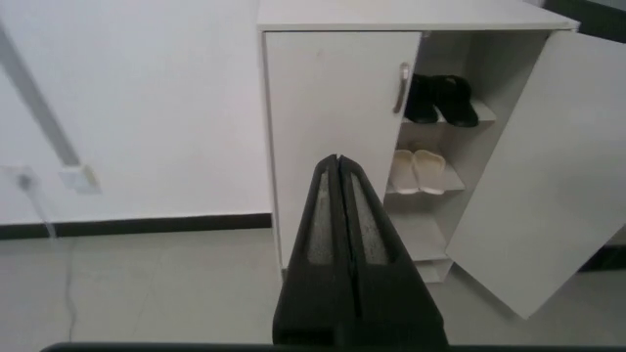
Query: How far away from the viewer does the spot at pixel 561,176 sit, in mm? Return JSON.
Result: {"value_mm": 621}
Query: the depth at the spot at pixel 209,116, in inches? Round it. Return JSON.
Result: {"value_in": 35}
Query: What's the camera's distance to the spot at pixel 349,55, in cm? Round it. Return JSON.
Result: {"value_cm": 52}
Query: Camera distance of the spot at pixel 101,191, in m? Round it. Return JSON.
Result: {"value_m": 1.04}
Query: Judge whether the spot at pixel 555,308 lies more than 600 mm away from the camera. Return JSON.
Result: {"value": true}
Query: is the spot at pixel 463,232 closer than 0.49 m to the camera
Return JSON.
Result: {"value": false}
